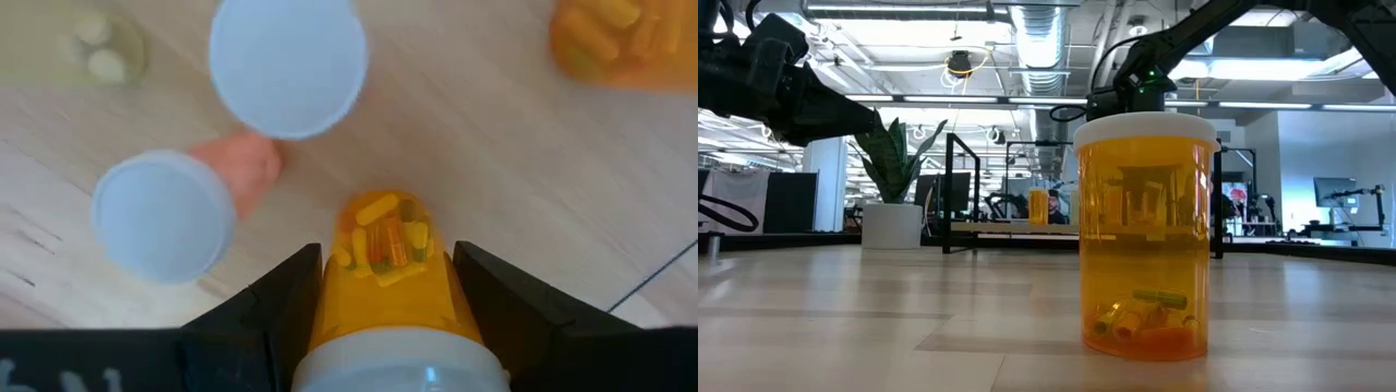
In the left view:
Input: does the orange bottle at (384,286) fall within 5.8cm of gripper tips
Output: yep
